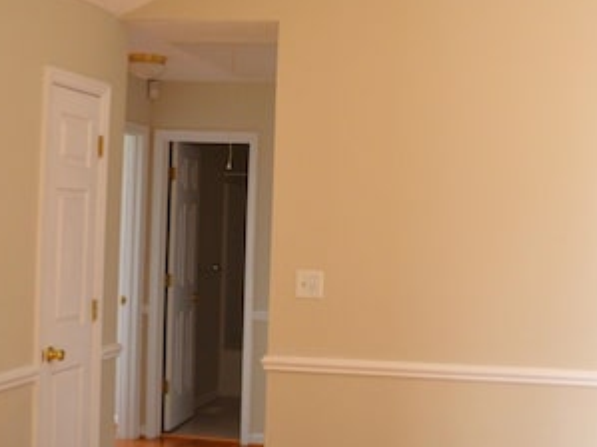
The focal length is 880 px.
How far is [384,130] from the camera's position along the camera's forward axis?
407 cm

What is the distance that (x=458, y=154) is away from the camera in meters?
3.98

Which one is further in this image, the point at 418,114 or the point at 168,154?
the point at 168,154

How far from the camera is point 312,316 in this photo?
13.6 ft

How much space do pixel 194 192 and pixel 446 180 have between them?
3277mm

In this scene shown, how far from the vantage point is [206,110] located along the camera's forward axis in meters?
6.39

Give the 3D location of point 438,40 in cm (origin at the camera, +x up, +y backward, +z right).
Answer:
(85, -401, 65)

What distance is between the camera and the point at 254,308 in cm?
615

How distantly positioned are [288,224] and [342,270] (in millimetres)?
337

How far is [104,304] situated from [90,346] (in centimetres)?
22

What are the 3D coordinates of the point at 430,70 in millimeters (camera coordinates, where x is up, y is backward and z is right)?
(710, -4021, 610)

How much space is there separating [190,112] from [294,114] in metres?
2.38

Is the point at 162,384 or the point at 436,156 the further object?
the point at 162,384

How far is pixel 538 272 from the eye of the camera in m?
3.89

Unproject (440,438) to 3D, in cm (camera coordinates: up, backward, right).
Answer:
(-99, -400, 65)

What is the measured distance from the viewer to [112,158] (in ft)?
14.4

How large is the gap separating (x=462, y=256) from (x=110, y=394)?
1894 mm

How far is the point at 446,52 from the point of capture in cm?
400

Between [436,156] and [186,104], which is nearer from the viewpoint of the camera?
[436,156]

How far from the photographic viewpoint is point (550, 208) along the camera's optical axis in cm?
388

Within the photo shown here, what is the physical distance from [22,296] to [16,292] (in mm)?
48
